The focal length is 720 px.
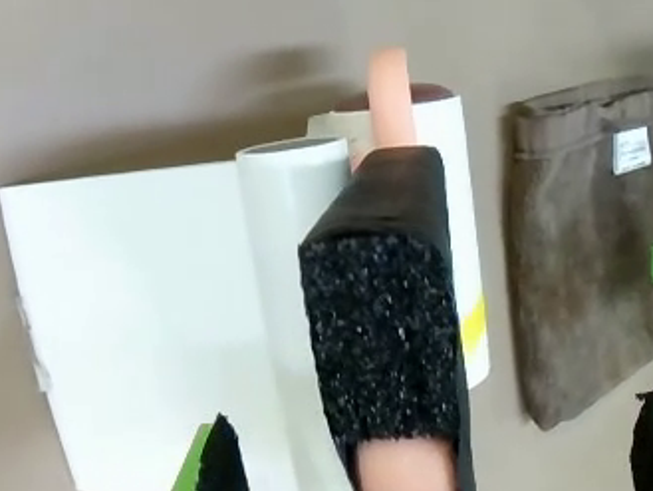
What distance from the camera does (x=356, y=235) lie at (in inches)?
3.88

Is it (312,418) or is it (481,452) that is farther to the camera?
(481,452)

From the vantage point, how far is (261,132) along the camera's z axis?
0.835 feet

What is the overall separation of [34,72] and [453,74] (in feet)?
0.581

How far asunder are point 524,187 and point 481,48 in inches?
2.66

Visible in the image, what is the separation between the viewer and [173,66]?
0.233 m

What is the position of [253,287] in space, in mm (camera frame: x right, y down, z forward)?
(-18, 10, 180)

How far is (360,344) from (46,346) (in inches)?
5.67

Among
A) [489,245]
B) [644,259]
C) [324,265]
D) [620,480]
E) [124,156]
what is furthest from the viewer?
[620,480]

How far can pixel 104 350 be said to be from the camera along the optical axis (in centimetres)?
20.3

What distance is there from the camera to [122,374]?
203 mm

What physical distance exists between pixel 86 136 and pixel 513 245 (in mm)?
206

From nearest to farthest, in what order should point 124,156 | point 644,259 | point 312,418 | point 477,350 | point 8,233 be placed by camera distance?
point 312,418
point 8,233
point 124,156
point 477,350
point 644,259

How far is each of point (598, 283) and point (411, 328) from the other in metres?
0.298

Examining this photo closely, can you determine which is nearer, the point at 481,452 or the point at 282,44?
the point at 282,44

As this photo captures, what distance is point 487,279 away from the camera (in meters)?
0.329

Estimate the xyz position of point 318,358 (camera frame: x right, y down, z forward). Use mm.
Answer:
(-1, 16, 104)

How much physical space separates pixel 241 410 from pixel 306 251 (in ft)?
0.338

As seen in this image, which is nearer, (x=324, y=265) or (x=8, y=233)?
(x=324, y=265)

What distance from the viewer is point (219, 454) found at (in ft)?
0.418

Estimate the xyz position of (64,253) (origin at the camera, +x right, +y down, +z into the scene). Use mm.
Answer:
(-76, 3, 200)

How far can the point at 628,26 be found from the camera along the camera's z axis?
1.247 feet

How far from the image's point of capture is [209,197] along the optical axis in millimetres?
179
